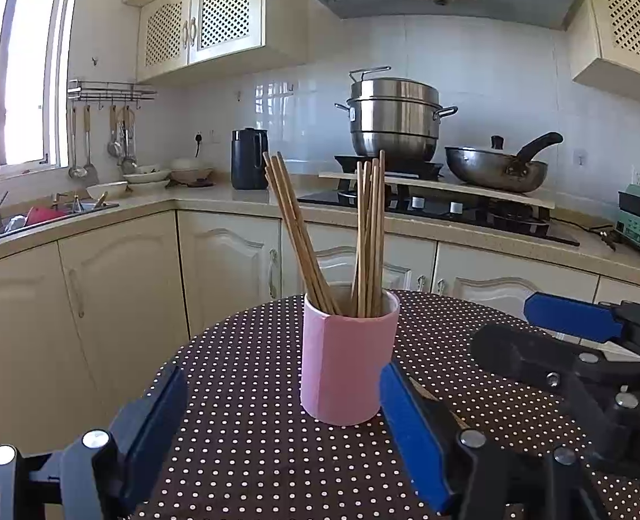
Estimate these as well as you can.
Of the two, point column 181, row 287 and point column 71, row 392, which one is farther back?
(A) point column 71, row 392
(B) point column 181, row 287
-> B
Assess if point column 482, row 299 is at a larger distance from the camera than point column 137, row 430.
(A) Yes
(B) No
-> A
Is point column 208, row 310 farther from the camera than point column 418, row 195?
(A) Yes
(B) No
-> A
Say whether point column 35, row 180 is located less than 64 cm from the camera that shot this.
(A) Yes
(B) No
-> B
